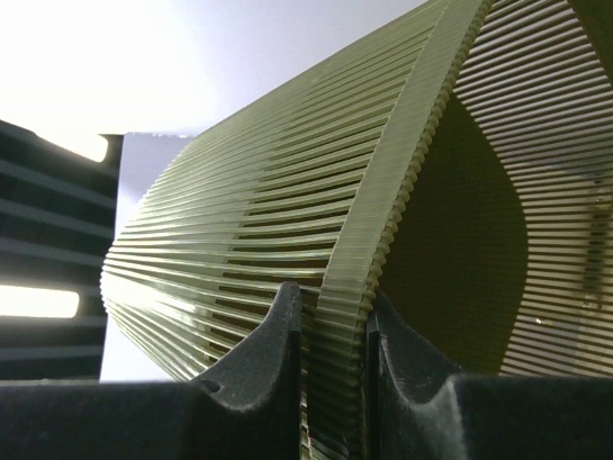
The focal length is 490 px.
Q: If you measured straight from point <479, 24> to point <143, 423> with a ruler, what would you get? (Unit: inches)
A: roughly 5.2 in
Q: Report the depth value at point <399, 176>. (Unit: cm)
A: roughly 11.9 cm
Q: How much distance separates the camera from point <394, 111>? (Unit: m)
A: roughly 0.133 m
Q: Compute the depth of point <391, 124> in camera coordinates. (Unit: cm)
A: roughly 13.2 cm
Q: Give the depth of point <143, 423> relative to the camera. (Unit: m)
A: roughly 0.034 m
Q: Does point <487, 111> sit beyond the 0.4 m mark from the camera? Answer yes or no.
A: no
